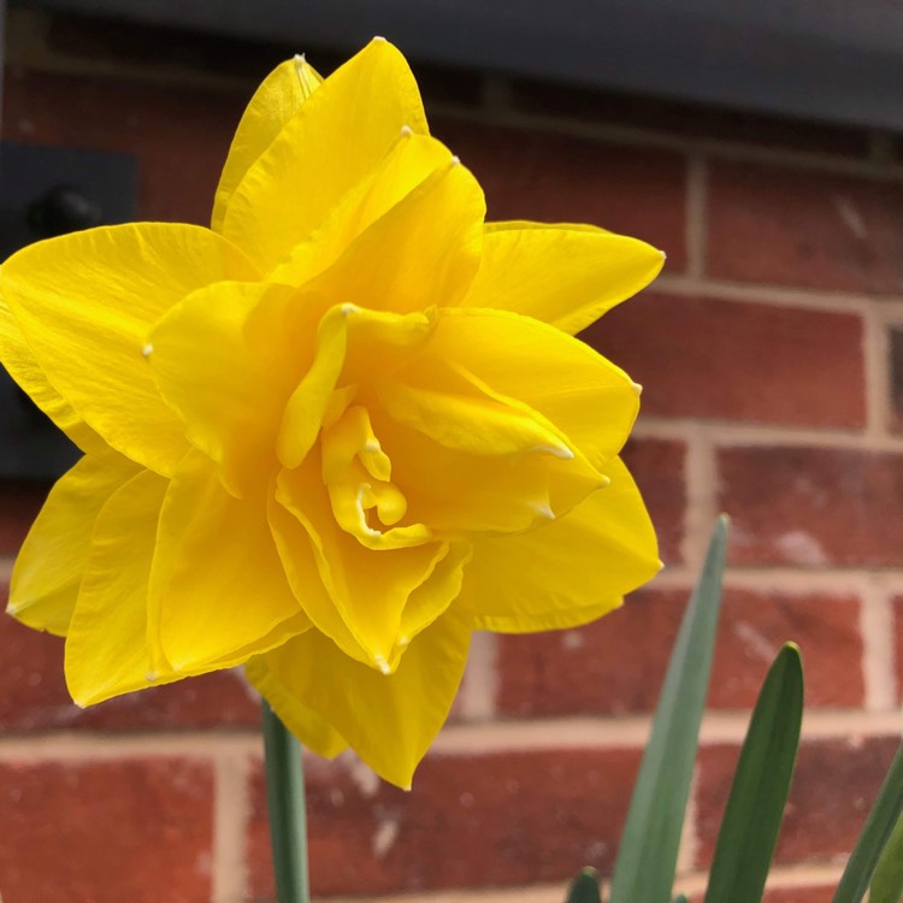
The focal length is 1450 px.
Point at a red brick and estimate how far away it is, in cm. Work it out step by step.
Position in the image: (647, 643)
Edge pixels: (499, 672), (860, 639)
Size in pixels = sqrt((860 - 499)^2 + (672 - 639)^2) = 363 px
True size: about 21.3 cm
Distance from the camera = focal length * true size / size in pixels = 1450 * 21.3 / 363 = 85.1 cm
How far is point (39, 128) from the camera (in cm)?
76.8
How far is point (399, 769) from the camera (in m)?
0.52
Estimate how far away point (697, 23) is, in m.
0.79
